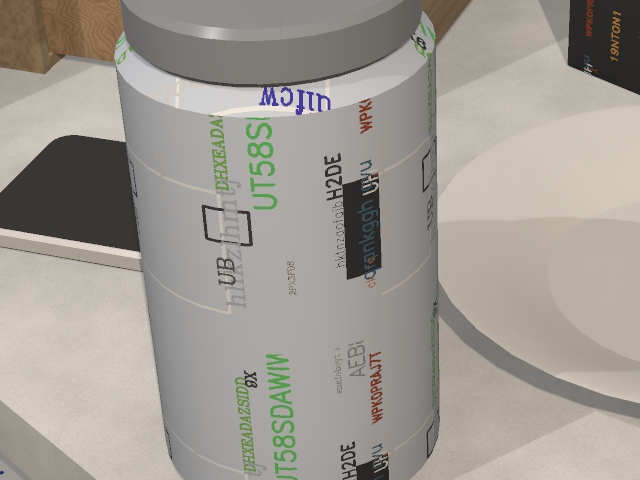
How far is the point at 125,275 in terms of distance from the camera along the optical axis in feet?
1.79

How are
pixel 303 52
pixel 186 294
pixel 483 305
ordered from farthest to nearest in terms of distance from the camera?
pixel 483 305, pixel 186 294, pixel 303 52

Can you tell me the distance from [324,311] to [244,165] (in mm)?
47

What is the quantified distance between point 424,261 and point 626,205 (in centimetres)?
17.1

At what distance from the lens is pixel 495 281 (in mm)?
510

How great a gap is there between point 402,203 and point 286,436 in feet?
0.23

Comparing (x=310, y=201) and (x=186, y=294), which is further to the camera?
(x=186, y=294)

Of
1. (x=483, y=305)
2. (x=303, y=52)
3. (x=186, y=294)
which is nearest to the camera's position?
(x=303, y=52)

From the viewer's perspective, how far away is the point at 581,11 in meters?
0.64

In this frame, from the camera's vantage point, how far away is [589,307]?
51.0 centimetres

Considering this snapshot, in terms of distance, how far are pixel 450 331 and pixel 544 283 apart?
3.8 cm

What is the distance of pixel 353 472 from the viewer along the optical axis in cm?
42.6

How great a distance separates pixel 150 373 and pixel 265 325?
112 mm

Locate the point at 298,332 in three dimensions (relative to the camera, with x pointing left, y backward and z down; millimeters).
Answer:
(5, -397, 23)

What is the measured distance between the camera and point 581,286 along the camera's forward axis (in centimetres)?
52.0

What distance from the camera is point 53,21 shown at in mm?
675

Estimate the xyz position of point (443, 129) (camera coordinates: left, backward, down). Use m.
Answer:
(-0.049, -0.621, -0.044)

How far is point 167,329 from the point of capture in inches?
16.41

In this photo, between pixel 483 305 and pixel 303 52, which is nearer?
pixel 303 52

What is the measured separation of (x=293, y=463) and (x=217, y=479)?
2.5 cm

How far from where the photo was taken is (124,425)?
1.568 feet

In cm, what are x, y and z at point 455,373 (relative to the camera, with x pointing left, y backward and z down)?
(-4.2, -49.1, 4.2)

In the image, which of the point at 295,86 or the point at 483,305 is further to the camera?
the point at 483,305
